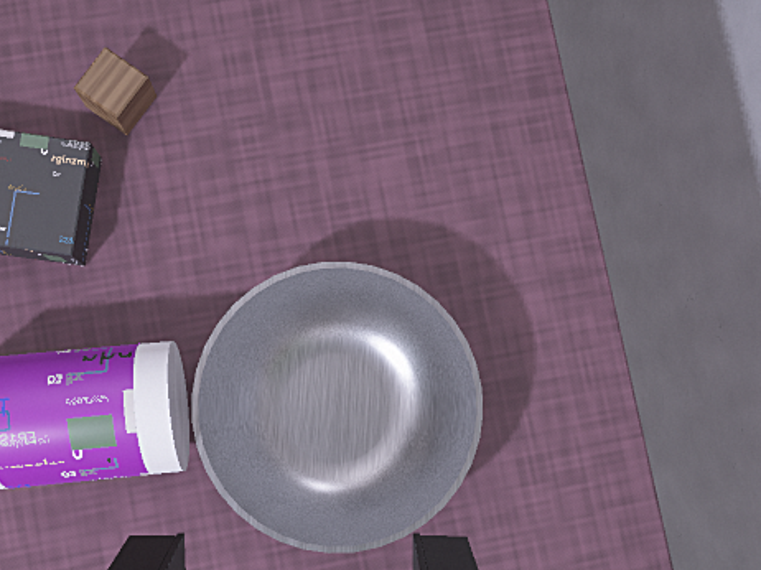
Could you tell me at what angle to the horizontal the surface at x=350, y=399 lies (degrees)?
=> 0
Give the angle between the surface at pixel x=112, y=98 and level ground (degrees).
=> 0
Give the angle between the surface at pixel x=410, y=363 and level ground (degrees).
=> 39
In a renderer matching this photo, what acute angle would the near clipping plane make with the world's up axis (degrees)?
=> 78
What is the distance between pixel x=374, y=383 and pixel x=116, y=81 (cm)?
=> 20
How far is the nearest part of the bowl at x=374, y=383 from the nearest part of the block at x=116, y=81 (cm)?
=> 11
